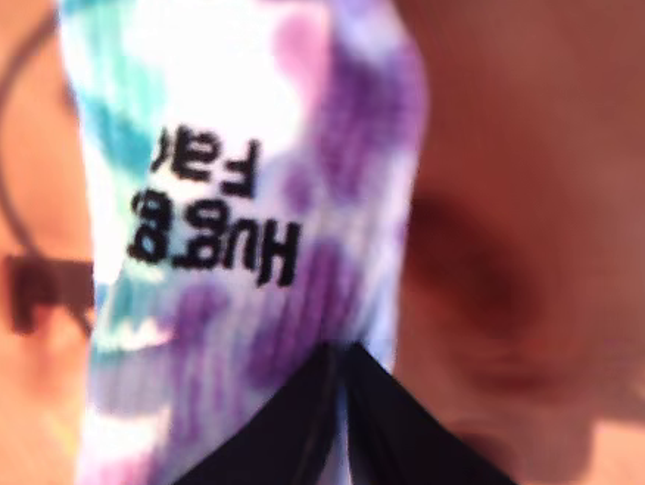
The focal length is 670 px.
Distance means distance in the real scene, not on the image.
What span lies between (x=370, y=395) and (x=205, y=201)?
0.047 metres

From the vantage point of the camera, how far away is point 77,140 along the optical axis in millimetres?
142

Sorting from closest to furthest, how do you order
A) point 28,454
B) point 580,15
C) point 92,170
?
point 580,15 < point 92,170 < point 28,454

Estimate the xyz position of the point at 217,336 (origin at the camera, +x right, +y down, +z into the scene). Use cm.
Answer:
(-2.0, 1.8, 12.7)

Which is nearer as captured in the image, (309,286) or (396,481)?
(396,481)

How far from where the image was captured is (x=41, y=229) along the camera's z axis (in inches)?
5.88

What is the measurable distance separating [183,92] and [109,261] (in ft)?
0.135

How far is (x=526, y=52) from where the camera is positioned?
4.72 inches

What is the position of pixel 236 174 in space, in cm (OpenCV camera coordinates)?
(-1.6, -1.3, 12.4)

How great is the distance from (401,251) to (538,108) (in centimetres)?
3.7

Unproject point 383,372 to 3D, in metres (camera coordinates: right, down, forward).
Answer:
(0.011, 0.022, 0.117)

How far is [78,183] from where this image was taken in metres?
0.145

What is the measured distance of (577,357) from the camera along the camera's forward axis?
130mm

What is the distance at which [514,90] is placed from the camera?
12.2 cm

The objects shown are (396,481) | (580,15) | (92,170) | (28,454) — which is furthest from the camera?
(28,454)

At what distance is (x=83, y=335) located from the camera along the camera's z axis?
0.153m

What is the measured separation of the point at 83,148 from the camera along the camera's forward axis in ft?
0.464

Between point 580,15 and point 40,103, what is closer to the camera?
point 580,15

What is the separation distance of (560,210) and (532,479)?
5.6cm

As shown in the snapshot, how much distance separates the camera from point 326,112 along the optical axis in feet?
0.404

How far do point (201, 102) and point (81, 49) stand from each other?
0.029m
